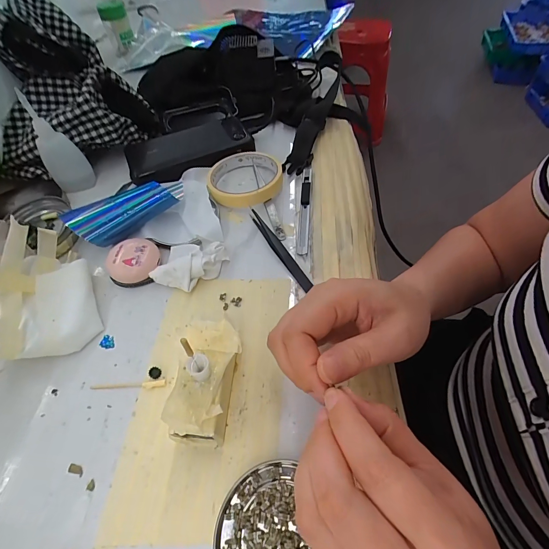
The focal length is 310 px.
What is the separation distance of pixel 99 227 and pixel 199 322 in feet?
0.519

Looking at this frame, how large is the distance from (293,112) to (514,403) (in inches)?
16.41

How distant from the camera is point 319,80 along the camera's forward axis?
51.1 centimetres

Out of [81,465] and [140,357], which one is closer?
[81,465]

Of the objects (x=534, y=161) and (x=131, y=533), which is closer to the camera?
(x=131, y=533)

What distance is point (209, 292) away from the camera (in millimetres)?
293

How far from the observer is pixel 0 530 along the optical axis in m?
0.201

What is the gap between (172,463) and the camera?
21.6 cm

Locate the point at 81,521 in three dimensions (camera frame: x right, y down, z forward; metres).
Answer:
(-0.123, 0.157, 0.201)

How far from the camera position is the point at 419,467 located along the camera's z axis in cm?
15.5

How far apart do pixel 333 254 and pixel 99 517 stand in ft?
0.877

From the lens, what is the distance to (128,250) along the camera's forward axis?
0.984 ft

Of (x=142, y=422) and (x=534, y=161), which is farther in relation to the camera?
(x=534, y=161)

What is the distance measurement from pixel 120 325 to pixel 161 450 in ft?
0.377

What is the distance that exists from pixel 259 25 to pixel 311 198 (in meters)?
0.643

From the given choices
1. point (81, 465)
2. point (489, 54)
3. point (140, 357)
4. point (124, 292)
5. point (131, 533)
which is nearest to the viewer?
point (131, 533)

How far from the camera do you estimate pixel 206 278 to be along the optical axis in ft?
0.987

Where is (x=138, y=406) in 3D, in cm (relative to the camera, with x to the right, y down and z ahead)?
(-10.3, 10.0, 23.9)

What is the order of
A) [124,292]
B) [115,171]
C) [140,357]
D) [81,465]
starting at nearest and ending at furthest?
1. [81,465]
2. [140,357]
3. [124,292]
4. [115,171]

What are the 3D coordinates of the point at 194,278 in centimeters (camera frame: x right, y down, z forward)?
(-7.5, 0.4, 29.7)

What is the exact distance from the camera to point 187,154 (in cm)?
38.3

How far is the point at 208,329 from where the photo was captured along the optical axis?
23.7 cm

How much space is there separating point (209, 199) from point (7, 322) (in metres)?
0.212
